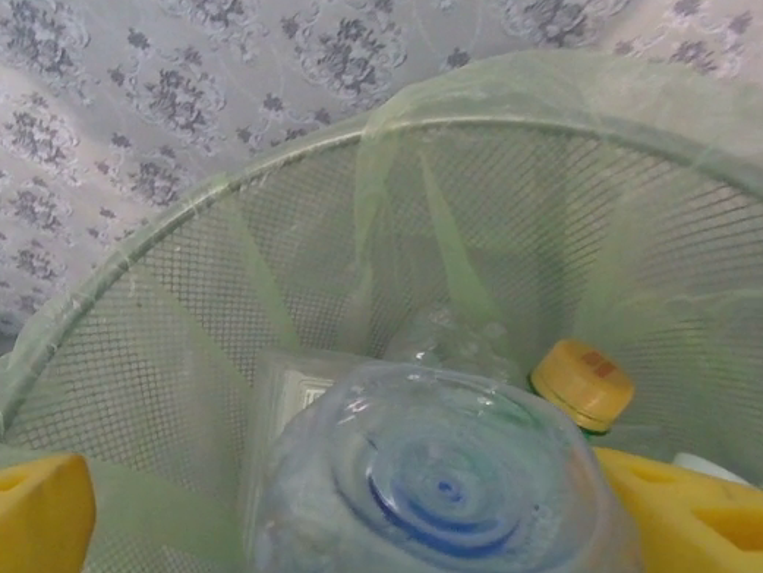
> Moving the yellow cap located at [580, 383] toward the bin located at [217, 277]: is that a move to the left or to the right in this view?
Left.
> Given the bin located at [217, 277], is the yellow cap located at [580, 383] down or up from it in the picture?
Down.
